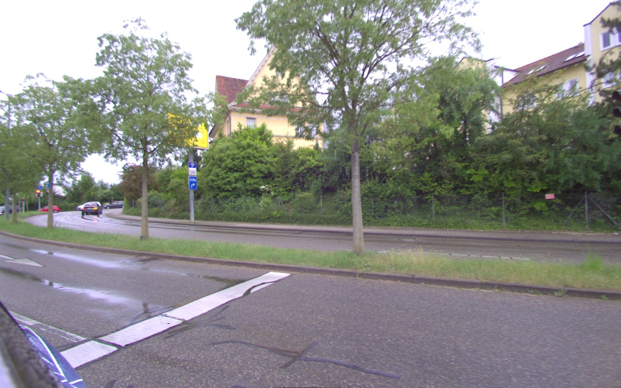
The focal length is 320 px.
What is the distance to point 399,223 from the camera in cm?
1641

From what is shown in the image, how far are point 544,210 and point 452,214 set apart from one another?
368 centimetres

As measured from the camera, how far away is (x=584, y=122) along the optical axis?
13355 mm

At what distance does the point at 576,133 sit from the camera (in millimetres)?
13065

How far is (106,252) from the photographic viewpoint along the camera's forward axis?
9.76 meters

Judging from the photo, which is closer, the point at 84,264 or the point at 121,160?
the point at 84,264

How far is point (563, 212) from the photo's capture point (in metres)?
14.8

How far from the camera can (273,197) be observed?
22.6m

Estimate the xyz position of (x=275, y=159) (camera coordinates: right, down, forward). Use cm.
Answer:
(-245, -267, 2617)

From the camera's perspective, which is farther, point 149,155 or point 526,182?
point 526,182

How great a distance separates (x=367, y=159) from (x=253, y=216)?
8825 mm

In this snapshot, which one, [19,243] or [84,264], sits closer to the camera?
[84,264]

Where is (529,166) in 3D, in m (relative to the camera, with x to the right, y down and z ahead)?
(10.00, -1.14, 14.43)

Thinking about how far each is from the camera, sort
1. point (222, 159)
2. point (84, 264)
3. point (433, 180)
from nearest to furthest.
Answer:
point (84, 264), point (433, 180), point (222, 159)

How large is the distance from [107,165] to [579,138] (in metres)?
17.9

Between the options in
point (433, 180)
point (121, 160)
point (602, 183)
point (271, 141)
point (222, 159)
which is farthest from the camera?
point (271, 141)

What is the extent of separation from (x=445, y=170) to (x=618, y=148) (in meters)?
7.41

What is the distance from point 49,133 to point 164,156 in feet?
22.5

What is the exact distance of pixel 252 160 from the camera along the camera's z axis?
23.1 meters

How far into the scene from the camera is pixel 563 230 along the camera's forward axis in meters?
13.7

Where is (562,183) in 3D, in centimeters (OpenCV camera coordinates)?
(1070, -40, 1343)

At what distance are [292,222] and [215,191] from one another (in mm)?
7011

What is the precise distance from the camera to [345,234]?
16.4m
